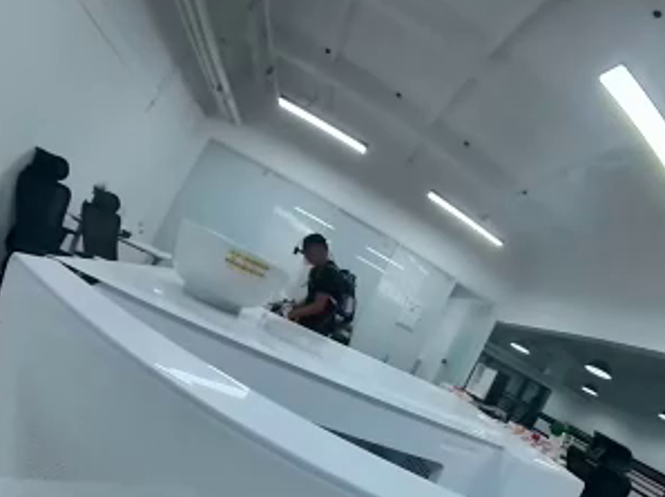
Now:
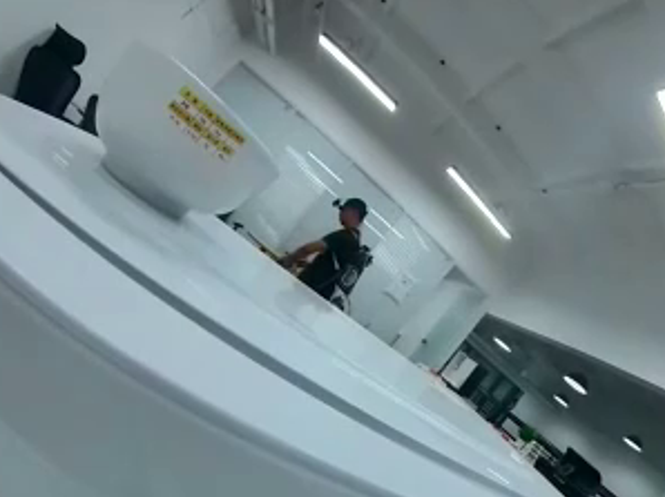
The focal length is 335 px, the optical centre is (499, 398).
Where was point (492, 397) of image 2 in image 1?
[521, 401]
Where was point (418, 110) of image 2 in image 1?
[387, 145]
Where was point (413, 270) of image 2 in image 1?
[419, 296]
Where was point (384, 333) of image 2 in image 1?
[404, 362]
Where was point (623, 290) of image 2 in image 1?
[623, 270]
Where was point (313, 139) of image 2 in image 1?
[297, 196]
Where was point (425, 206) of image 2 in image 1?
[416, 233]
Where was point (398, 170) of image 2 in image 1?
[382, 206]
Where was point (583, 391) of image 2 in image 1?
[608, 376]
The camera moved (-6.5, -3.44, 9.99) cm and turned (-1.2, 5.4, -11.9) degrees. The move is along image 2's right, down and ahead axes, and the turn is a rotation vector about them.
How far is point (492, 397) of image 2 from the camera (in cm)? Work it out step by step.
Match in image 1: (521, 401)
Lens distortion: small
With the camera's turn undone = (521, 401) rotated by (1.2, -5.4, 11.9) degrees = (489, 395)
Parallax in x = 489 - 492 = -3 px, too small to triangulate
Depth by eye ≈ 541.0 cm
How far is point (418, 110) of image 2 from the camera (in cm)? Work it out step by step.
Match in image 1: (387, 145)
Lens distortion: too large to triangulate
Depth by eye ≈ 393.2 cm
